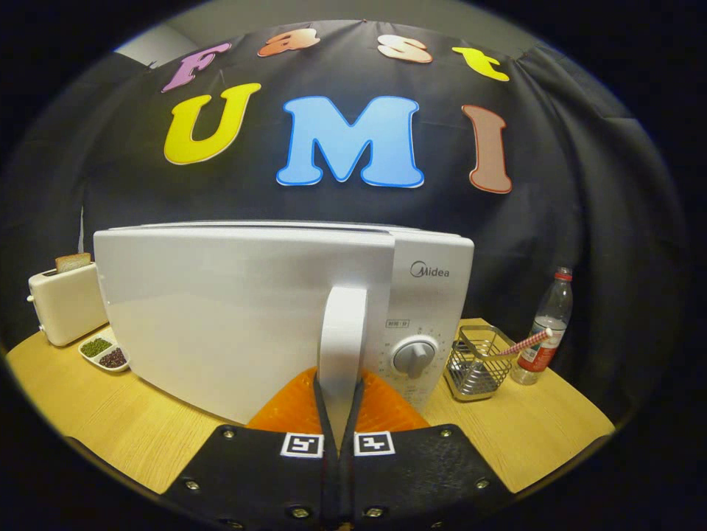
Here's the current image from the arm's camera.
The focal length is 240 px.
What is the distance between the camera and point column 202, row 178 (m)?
0.496 m
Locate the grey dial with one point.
column 414, row 356
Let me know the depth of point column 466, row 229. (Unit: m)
0.529 m
